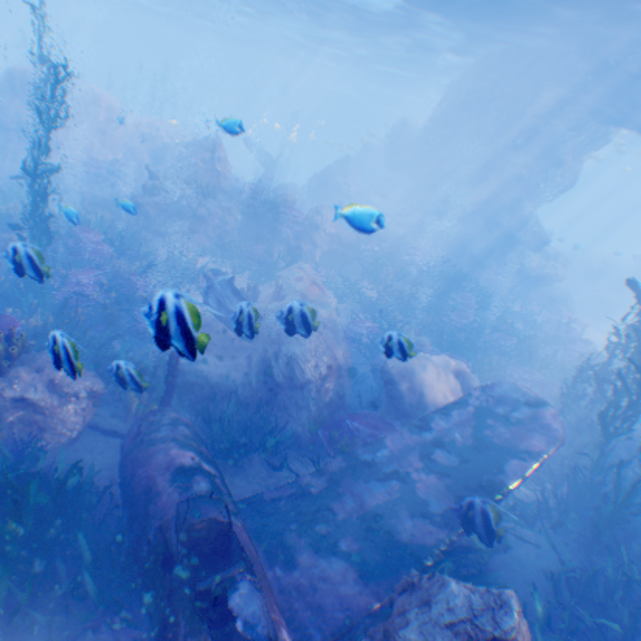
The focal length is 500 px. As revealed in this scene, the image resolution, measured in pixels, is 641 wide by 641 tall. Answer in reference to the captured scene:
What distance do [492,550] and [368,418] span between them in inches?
125

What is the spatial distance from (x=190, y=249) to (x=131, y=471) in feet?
40.0

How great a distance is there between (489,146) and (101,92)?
2163 centimetres

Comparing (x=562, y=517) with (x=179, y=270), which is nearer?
(x=562, y=517)

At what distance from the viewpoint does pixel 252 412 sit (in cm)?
1053

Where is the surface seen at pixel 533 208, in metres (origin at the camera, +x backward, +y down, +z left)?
(-32.11, -7.02, -13.10)

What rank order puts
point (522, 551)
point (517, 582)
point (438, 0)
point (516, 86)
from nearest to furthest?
point (517, 582) → point (522, 551) → point (438, 0) → point (516, 86)

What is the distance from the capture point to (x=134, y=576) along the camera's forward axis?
21.4ft

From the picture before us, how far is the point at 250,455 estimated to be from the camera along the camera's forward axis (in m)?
9.82

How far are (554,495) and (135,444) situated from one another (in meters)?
8.54

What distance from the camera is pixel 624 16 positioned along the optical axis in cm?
1889

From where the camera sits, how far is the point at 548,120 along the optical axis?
25286 mm

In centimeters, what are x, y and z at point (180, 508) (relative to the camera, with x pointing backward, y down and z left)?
(-598, 228, 172)

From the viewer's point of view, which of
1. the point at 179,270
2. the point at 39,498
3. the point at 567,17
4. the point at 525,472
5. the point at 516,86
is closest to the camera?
the point at 39,498

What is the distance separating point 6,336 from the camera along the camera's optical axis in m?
7.82

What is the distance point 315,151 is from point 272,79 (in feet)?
34.4

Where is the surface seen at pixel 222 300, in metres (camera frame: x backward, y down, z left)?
(-12.65, -0.53, 2.57)

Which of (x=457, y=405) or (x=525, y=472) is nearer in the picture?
(x=525, y=472)

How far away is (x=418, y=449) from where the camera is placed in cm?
875

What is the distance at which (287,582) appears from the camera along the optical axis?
21.7 feet

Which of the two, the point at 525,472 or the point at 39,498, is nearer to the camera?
the point at 39,498

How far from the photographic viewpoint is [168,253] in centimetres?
1753

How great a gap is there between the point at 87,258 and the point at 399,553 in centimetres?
1202
